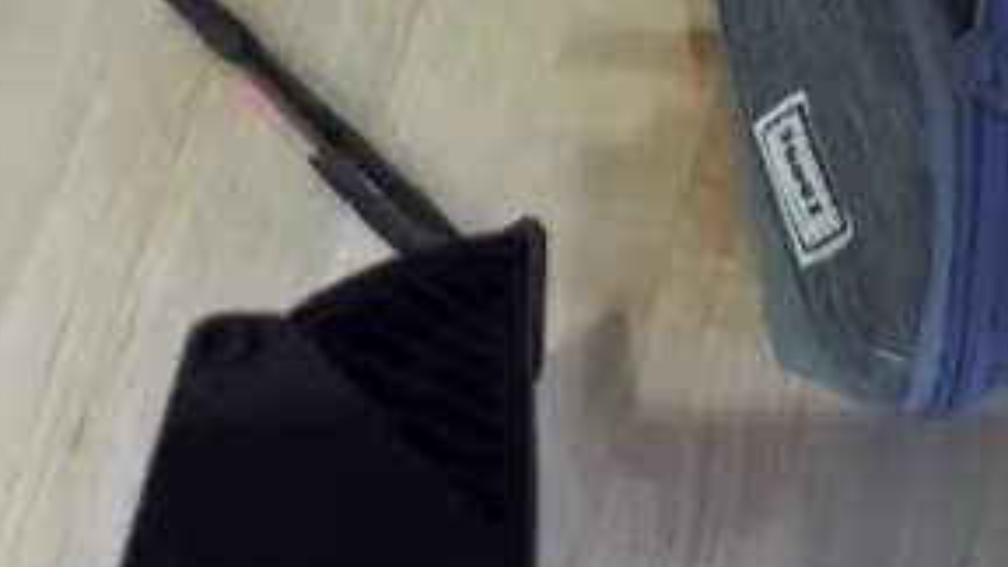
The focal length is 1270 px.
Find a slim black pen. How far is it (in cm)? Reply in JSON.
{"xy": [355, 166], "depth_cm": 35.7}
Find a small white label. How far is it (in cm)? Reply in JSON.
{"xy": [820, 229], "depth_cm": 29.1}
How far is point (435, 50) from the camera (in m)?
0.371
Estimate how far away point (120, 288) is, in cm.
36.8
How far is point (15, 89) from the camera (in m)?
0.393
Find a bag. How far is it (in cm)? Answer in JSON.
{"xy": [904, 50], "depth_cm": 25.3}
